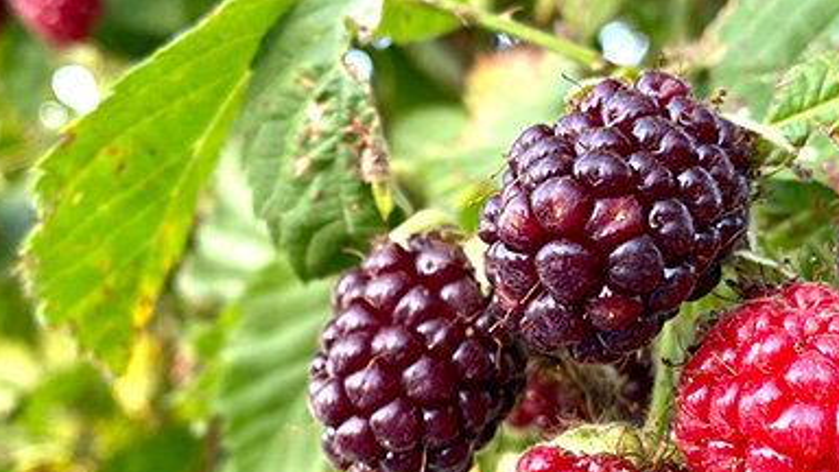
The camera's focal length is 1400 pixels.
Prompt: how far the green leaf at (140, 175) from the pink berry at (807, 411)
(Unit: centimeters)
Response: 7.1 cm

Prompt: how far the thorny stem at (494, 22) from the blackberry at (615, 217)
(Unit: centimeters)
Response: 4.2 cm

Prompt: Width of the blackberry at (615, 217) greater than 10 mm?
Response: yep

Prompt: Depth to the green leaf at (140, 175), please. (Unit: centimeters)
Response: 14.3 cm

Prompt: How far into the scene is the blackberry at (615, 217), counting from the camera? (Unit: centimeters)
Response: 10.5 cm

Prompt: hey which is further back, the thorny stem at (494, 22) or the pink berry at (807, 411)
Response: the thorny stem

